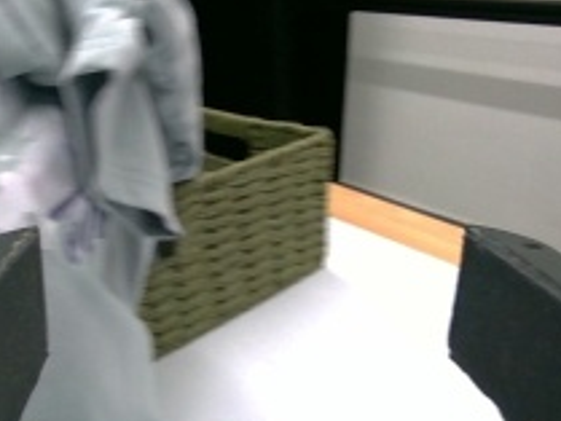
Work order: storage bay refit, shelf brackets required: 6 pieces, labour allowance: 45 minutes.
> Who is nearer to the camera, the point near (22, 172) or the spot at pixel (261, 298)?
Closer: the point near (22, 172)
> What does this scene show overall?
A pale grey-blue cloth hangs in folds at the left, in front of a woven olive-green container on a white surface. Dark gripper fingers show at the left and right edges. Behind are a strip of orange-brown edging, a pale grey panel and a dark background.
> How far is the spot at pixel (548, 223) from the spot at pixel (269, 127)?
Close to 1322mm.
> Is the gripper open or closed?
Open
> Camera distance of the basket near (237, 223)?
Looks like 408mm.
> Is the spot at pixel (269, 127) in front of the spot at pixel (256, 213), as seen from the camera?
No
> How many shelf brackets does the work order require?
The work order requires 6 pieces.
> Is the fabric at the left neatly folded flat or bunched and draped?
It is bunched and draped in loose folds.
